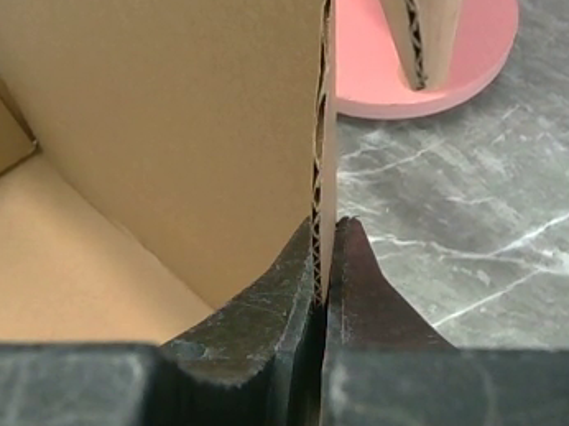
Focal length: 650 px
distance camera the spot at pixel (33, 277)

14.1 inches

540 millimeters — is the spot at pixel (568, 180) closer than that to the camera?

Yes

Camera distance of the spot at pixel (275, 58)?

5.2 inches

